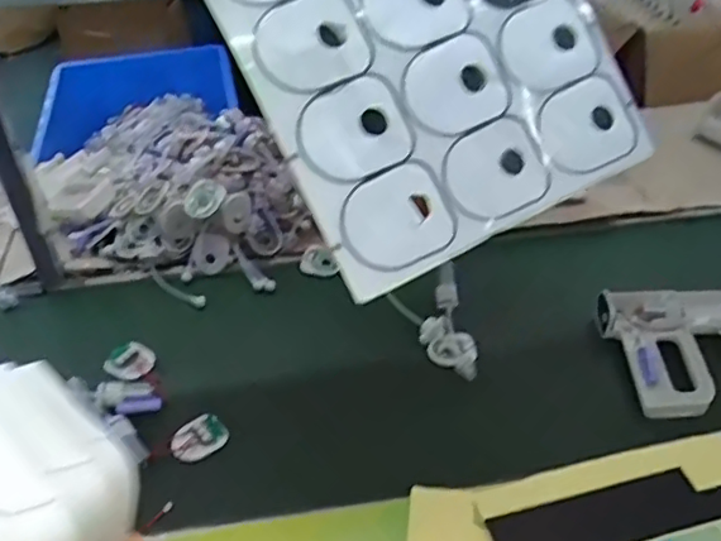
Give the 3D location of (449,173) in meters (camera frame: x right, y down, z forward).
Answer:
(0.044, -0.048, 0.351)

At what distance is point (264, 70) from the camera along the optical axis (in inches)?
13.01

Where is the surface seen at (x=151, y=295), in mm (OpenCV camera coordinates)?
(-303, 36, 1025)

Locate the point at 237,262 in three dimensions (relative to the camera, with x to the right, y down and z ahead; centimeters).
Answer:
(-18.3, -1.2, 105.2)

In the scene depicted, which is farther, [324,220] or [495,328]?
[495,328]

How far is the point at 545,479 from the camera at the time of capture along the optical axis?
0.731 m

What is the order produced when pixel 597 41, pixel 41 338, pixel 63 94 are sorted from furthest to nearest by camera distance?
pixel 63 94
pixel 41 338
pixel 597 41

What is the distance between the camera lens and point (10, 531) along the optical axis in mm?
250

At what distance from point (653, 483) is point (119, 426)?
0.579 meters

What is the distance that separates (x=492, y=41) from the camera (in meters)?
0.363

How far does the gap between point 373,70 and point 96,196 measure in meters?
0.838

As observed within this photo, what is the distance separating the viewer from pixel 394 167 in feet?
1.126

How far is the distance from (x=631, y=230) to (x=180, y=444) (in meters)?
0.712

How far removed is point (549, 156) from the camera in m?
0.367

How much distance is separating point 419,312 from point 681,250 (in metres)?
0.429

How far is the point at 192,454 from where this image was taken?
2.610 ft

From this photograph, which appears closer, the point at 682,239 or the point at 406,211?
the point at 406,211

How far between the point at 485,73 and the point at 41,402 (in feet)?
0.859

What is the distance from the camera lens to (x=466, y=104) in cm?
35.7

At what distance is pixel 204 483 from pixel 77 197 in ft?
1.752

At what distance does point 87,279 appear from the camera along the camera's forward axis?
1.026 m

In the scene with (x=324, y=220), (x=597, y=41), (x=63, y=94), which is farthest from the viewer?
(x=63, y=94)

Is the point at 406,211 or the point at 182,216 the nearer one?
the point at 406,211
